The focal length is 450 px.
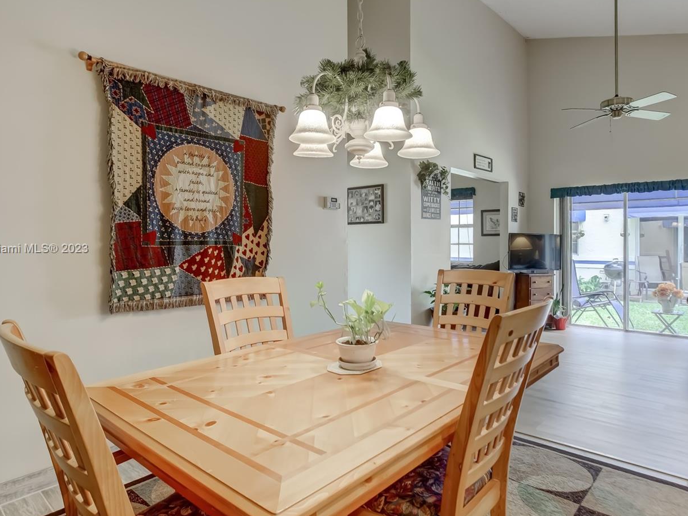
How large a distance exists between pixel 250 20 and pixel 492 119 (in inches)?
153

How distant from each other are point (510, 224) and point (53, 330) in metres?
5.66

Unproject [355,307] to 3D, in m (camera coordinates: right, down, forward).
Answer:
(0.04, 0.17, 1.53)

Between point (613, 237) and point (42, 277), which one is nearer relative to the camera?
point (42, 277)

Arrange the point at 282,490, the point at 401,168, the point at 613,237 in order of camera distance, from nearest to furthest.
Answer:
the point at 282,490
the point at 401,168
the point at 613,237

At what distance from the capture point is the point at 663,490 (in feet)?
6.84

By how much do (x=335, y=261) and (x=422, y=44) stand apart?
8.63 ft

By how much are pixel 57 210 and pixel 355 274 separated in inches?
130

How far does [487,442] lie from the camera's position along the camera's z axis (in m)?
1.21

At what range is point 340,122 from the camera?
2.02m

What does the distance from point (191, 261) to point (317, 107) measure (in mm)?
1331

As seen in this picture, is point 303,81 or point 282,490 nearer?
point 282,490

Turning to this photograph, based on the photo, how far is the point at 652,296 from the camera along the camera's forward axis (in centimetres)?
593

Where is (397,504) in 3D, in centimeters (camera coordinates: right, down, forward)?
(15, 68, 127)

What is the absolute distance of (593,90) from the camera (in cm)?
617

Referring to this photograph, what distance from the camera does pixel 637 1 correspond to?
4.77m

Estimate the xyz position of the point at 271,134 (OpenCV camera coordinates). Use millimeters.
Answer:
(-501, -865, 3157)

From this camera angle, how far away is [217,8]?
286 cm

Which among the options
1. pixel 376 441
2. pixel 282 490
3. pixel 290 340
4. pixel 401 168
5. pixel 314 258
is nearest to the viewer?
pixel 282 490

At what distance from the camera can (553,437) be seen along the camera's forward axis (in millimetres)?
2680

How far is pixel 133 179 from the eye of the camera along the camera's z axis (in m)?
2.45

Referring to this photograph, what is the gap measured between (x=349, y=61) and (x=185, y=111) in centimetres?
122

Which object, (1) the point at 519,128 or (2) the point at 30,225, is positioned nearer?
(2) the point at 30,225
